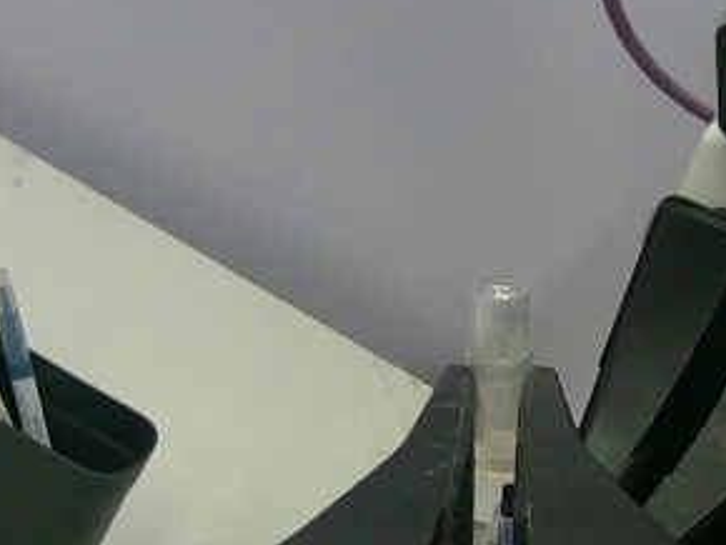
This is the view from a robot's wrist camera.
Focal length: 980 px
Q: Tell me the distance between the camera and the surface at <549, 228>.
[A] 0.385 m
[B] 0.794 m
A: [B] 0.794 m
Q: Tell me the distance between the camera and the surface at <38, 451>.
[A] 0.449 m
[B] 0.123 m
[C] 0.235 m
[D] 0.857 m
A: [A] 0.449 m
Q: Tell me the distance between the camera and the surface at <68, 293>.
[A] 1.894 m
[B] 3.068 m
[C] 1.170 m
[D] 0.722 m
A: [D] 0.722 m
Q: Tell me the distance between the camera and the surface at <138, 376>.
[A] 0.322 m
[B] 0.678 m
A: [B] 0.678 m
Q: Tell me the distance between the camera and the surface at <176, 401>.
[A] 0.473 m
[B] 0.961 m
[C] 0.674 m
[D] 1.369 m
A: [C] 0.674 m
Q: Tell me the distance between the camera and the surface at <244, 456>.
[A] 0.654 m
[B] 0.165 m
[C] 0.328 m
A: [A] 0.654 m
